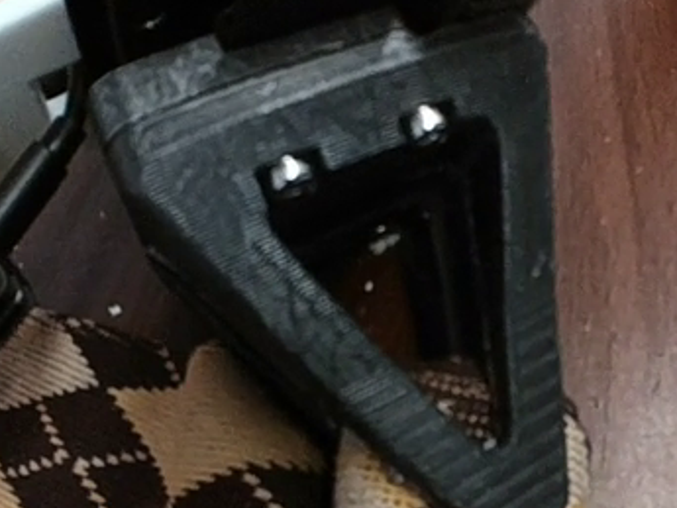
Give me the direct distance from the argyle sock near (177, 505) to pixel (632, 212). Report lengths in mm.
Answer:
125 mm
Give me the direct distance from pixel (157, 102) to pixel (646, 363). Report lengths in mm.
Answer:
109 mm
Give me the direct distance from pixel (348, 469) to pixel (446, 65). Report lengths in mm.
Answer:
60 mm
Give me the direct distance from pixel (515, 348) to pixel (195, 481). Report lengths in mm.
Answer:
66 mm
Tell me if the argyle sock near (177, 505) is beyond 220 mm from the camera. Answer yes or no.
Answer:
no
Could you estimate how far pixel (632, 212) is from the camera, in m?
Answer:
0.153 m
